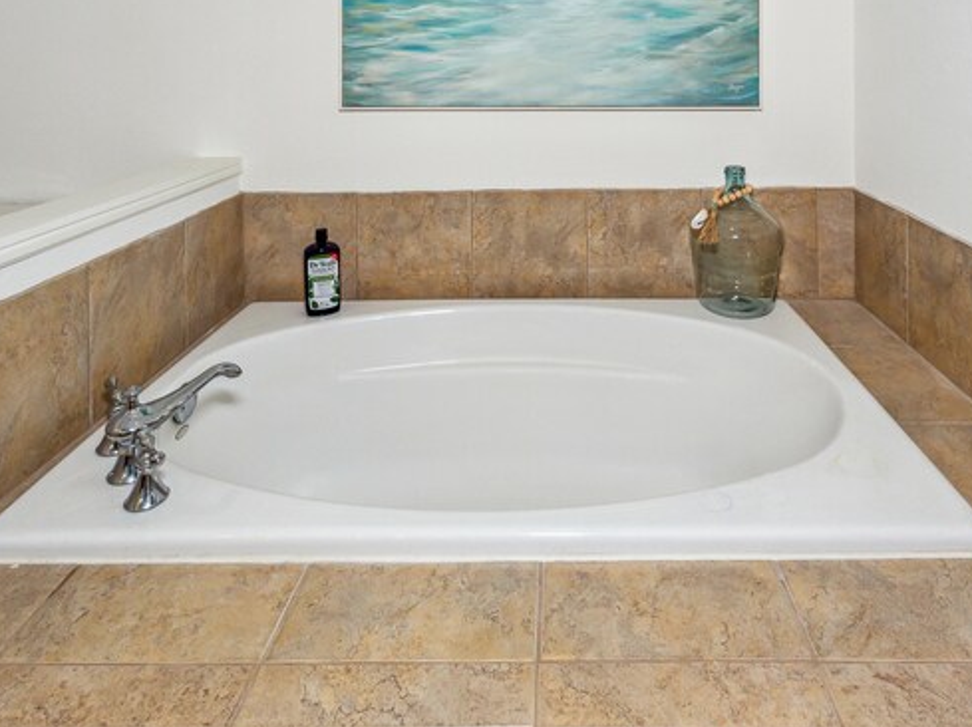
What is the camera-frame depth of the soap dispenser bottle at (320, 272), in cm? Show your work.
Edge pixels: (320, 227), (324, 316)
Real span across the line of sight ≈ 20.8 cm
Span in the image = √((324 − 320)² + (316 − 227)²) = 89 px
Focal length ≈ 880 px
Depth = focal length × real span ÷ span in the image = 880 × 20.8 ÷ 89 = 205.7 cm
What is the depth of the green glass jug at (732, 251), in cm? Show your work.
Edge pixels: (736, 164), (736, 318)
Real span across the line of sight ≈ 35.8 cm
Span in the image = 318 − 164 = 154 px
Depth = focal length × real span ÷ span in the image = 880 × 35.8 ÷ 154 = 204.6 cm
